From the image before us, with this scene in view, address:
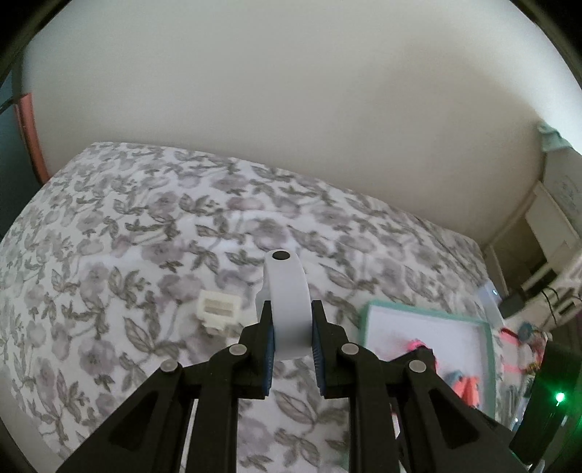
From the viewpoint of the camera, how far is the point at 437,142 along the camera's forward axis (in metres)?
0.373

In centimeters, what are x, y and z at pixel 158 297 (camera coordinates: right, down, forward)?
(-17.6, 6.3, 25.9)

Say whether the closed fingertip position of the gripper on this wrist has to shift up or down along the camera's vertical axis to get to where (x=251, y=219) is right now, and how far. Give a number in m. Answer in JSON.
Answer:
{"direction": "up", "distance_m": 0.086}

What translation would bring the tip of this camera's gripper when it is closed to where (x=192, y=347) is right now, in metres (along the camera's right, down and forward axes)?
(-0.116, 0.081, 0.101)

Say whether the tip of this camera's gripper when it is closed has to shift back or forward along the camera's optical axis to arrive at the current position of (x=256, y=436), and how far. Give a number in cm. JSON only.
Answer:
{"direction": "forward", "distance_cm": 5.1}

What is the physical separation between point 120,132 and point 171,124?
227mm

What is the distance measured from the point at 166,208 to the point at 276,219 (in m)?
0.202

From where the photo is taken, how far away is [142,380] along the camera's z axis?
0.617 feet

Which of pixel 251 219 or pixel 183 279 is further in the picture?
pixel 251 219

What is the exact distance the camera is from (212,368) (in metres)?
0.063

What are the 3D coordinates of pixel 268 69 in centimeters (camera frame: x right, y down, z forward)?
(-4.4, -36.9, 34.5)

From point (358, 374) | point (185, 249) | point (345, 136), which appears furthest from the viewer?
point (345, 136)

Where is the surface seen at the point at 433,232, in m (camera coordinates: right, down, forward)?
(0.340, -0.041, 0.449)

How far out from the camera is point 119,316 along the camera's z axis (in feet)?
0.743

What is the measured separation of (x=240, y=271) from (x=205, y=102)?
0.408 m

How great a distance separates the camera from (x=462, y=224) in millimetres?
492

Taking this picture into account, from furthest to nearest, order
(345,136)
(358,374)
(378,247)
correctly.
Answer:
1. (345,136)
2. (378,247)
3. (358,374)

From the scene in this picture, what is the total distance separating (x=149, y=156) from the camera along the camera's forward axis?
0.446 m

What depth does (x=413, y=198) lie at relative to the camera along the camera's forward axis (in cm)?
48.2

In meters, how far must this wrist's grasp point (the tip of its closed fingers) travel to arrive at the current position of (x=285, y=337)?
0.033

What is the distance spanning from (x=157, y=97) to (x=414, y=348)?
74.9 cm

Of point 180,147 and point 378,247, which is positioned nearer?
point 378,247

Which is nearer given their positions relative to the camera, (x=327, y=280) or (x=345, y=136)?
(x=327, y=280)

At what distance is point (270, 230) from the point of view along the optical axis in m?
0.353

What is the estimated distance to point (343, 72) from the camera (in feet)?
1.065

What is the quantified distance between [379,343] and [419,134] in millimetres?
419

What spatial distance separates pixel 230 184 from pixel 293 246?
190 mm
